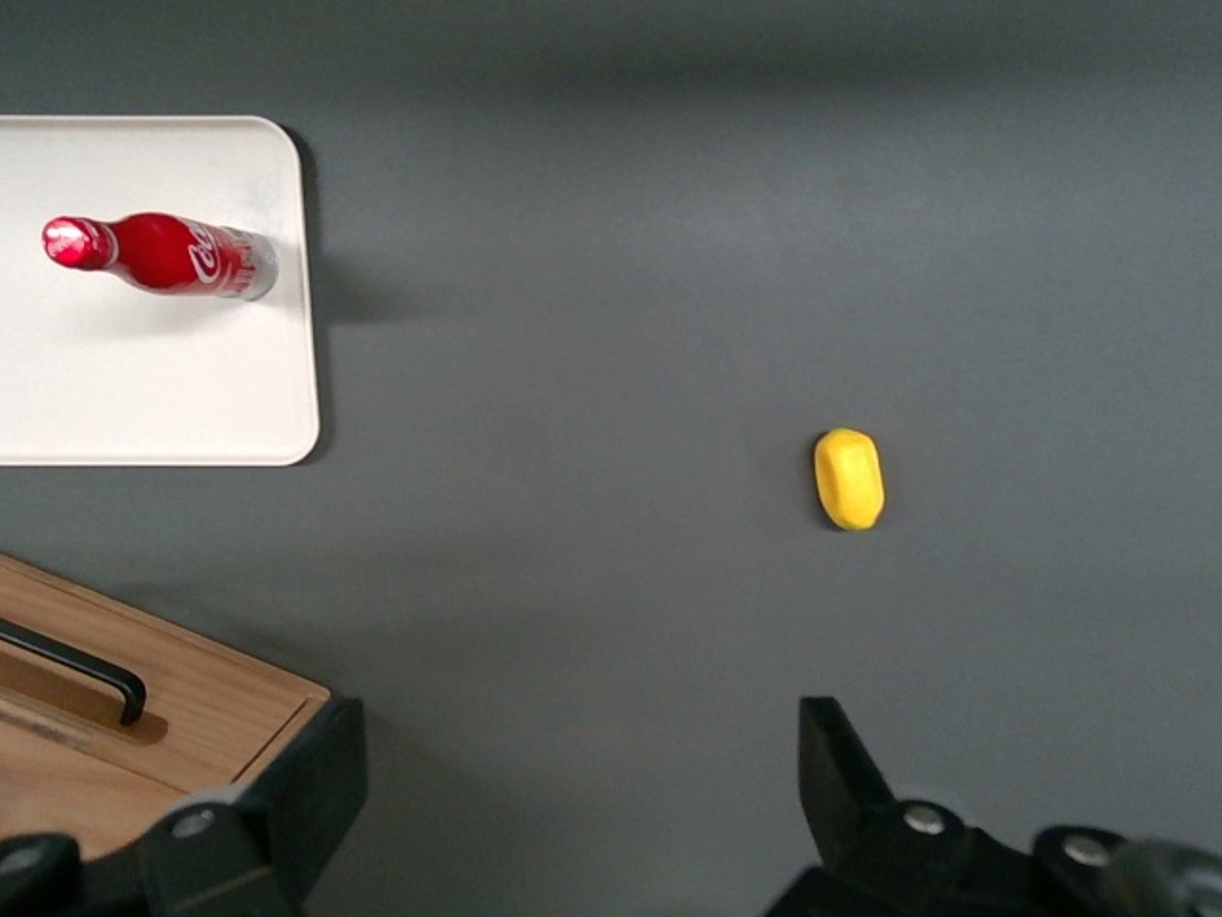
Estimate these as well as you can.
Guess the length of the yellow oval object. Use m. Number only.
0.080
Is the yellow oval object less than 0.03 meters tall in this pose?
nope
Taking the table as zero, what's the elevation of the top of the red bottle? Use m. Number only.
0.182
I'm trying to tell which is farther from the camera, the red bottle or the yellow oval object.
yellow oval object
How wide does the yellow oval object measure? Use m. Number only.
0.047
